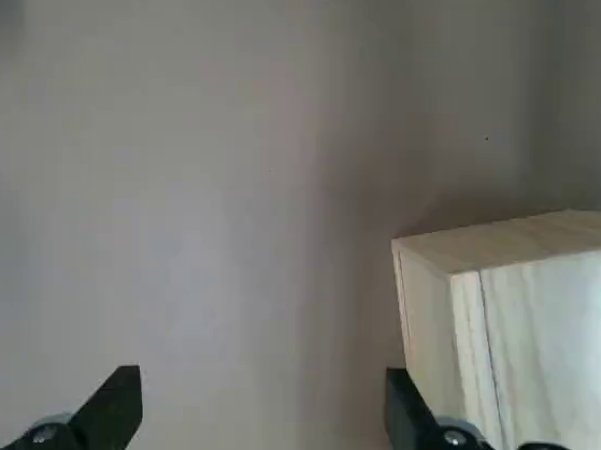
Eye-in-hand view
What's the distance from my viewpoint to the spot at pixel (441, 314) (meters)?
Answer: approx. 0.424 m
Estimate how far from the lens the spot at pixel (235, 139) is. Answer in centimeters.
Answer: approx. 56.4 cm
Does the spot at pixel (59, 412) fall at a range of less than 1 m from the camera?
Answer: yep
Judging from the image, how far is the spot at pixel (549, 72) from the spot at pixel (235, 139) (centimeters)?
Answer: approx. 43.0 cm
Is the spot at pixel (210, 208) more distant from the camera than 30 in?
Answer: nope
